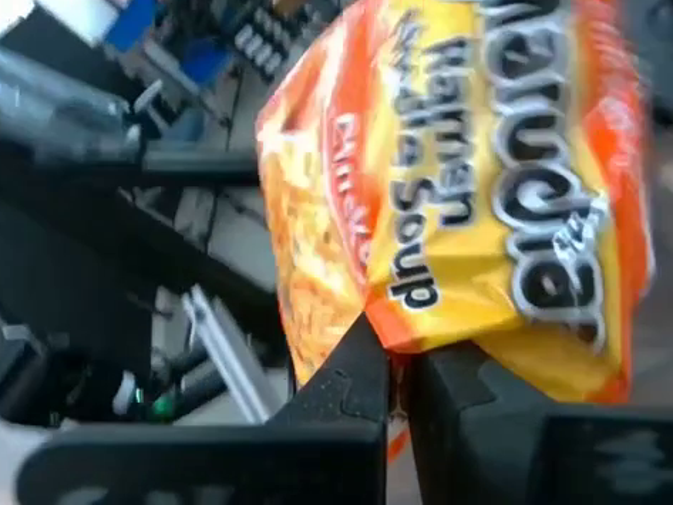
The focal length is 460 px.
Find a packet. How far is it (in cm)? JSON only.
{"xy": [485, 192], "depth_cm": 8.7}
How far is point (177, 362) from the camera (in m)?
0.496
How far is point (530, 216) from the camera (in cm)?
8.5
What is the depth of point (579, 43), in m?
0.093
